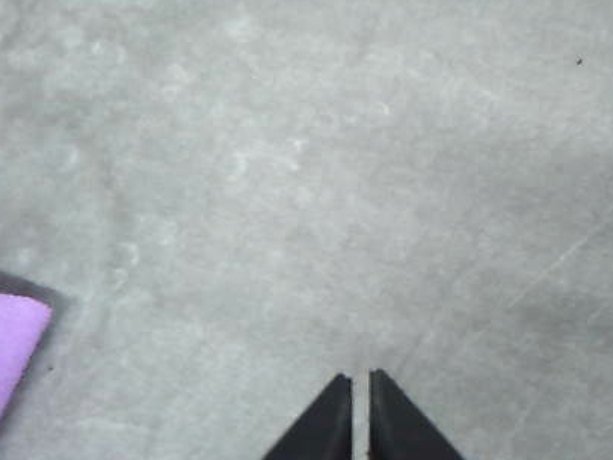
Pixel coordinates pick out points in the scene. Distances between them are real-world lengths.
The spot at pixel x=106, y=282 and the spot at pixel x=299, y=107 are 11.9 cm apart.
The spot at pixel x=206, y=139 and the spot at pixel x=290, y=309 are 9.7 cm apart.
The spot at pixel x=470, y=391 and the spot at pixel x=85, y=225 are 18.9 cm apart.
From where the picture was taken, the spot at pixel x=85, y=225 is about 32.6 cm away.
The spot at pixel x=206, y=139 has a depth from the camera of 33.1 cm.
